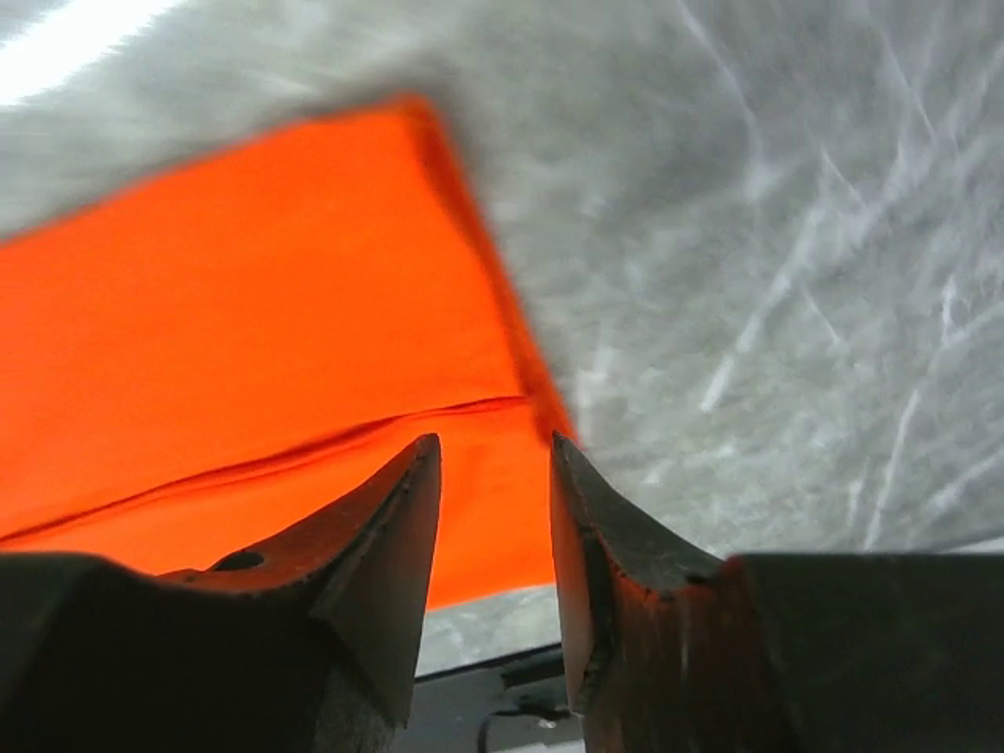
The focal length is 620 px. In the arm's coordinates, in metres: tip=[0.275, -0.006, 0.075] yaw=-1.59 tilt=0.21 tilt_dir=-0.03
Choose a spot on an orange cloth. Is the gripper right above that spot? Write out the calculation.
Orange cloth: pixel (231, 336)
Spot straight below the gripper: (499, 316)
Gap right in the picture ≈ -0.084 m
Gap up in the picture ≈ -0.003 m
Picture right, in the arm's axes = (cos(yaw), sin(yaw)) = (cos(-1.59), sin(-1.59)) = (-0.019, -1.000)
Picture up, in the arm's axes = (-sin(yaw), cos(yaw)) = (1.000, -0.019)
Move = gap right * picture right + gap up * picture up = -0.084 * (-0.019, -1.000) + (-0.003) * (1.000, -0.019) = (-0.001, 0.084) m
Target = tip + move = (0.275, -0.006) + (-0.001, 0.084) = (0.274, 0.078) m
Distance to move = sqrt((-0.001)^2 + 0.084^2) = 0.084 m
Lined up (within 0.02 m)? 0.084 >= 0.02, so no
